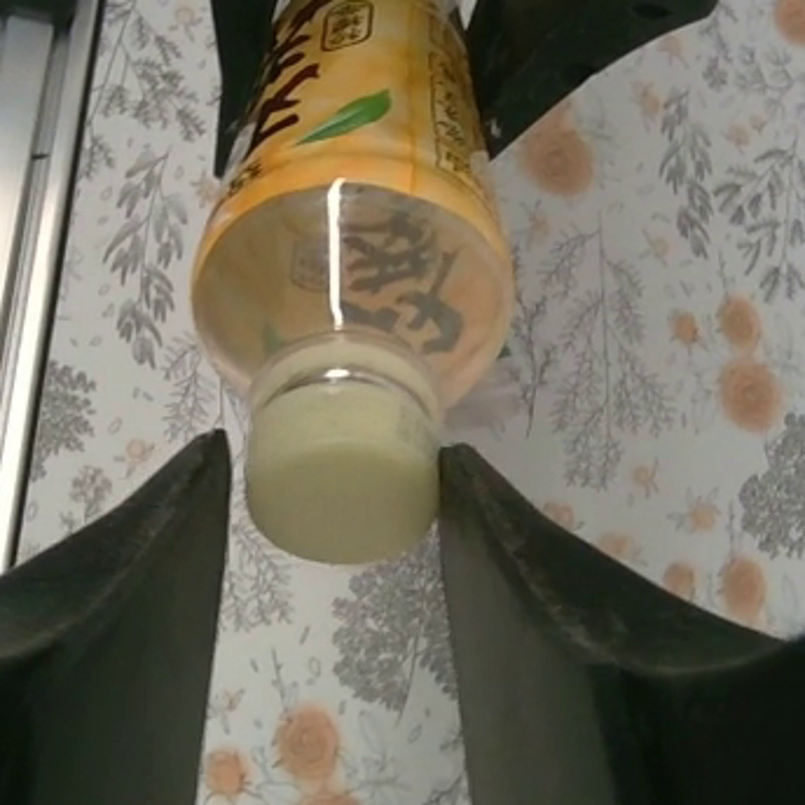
The estimated width of the white cap is 0.028 meters.
